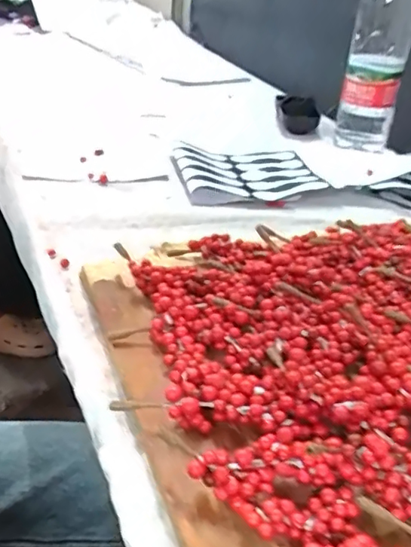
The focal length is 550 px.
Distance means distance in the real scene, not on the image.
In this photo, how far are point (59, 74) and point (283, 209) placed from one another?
763mm

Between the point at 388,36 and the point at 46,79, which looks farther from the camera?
the point at 46,79

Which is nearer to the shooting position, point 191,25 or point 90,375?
point 90,375

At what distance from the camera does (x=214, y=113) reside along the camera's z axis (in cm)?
105.2

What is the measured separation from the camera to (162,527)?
0.724ft

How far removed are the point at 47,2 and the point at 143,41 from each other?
44.2 cm

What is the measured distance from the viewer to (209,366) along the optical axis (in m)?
0.270

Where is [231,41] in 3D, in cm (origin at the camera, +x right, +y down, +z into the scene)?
(5.1, -45.2, 114.2)

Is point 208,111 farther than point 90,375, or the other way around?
point 208,111

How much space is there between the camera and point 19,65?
1.116 m

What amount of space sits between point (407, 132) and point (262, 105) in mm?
305

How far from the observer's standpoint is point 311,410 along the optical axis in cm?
24.7

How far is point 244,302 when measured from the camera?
31.7cm

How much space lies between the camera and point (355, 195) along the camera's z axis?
55.7 centimetres

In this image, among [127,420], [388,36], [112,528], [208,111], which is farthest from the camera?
[208,111]

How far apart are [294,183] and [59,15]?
4.514ft

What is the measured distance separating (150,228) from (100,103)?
69.0cm

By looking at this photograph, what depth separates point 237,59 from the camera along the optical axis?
3.670ft

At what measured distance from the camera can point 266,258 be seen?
14.51 inches

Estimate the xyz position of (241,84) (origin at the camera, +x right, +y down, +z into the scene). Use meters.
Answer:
(0.067, -0.342, 1.054)

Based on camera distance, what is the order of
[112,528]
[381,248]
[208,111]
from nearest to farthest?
[381,248] < [112,528] < [208,111]

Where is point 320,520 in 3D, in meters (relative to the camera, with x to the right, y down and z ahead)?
(0.044, 0.094, 0.198)

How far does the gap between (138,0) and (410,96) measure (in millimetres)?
1124
